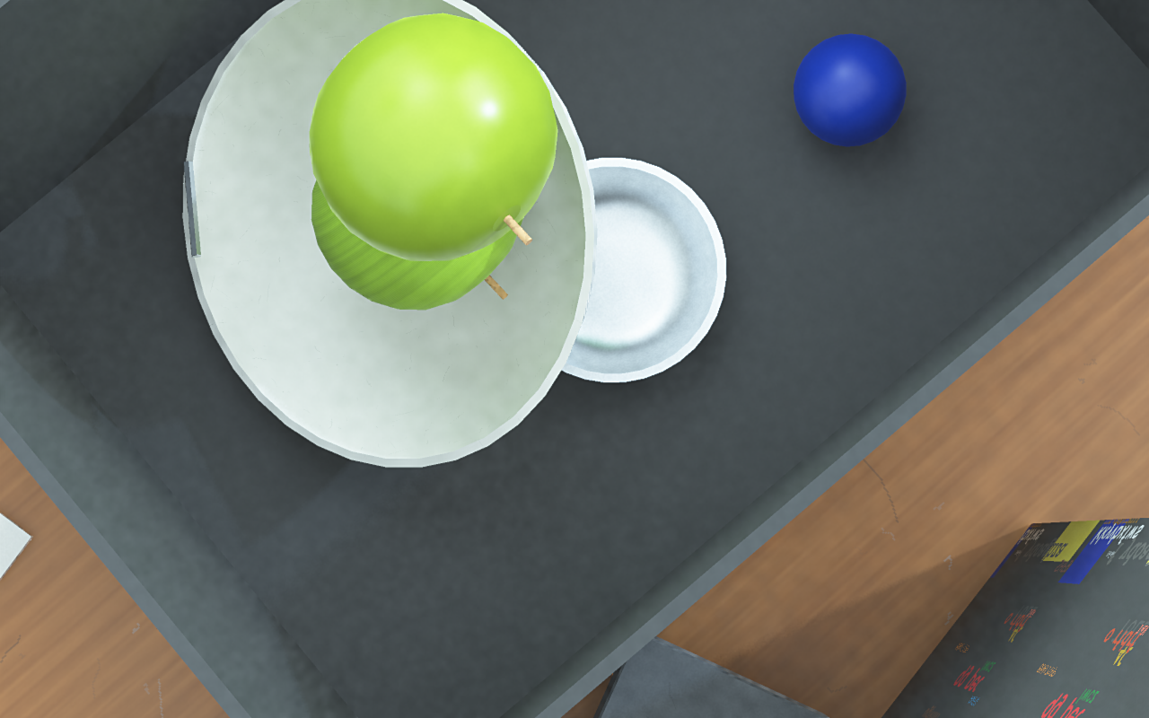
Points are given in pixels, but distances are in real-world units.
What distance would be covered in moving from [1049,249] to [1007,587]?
4.96 inches

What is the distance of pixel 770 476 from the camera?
0.739 metres

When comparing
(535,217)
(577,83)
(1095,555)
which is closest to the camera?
(1095,555)

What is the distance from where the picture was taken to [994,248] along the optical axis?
0.746 m

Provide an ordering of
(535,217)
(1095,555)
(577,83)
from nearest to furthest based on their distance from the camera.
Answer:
1. (1095,555)
2. (535,217)
3. (577,83)

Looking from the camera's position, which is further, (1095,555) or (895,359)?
(895,359)

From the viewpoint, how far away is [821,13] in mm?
754

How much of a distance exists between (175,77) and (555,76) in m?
0.137

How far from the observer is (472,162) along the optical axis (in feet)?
1.908

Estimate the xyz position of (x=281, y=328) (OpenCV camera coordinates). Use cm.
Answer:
(-10.5, -1.1, 73.6)

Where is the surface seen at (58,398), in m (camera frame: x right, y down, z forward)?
(-0.170, 0.013, 0.676)

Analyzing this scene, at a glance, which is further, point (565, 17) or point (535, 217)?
point (565, 17)

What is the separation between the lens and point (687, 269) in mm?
739

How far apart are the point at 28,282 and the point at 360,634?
0.578 feet

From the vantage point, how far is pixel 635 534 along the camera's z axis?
73.7cm

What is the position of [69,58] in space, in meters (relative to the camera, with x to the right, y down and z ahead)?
(-0.161, -0.096, 0.654)

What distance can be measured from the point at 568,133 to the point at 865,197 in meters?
0.149

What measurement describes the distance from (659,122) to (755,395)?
10.6 cm

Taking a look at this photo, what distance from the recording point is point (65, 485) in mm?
579

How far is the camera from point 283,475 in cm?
73.9

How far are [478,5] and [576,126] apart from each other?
57mm

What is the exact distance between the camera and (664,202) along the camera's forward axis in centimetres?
73.7

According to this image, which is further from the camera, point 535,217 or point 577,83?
point 577,83
